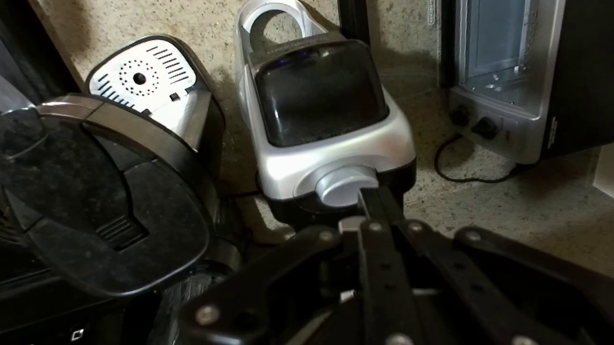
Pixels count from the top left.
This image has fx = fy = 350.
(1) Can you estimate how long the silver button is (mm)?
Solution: 38 millimetres
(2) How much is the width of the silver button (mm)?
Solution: 25 millimetres
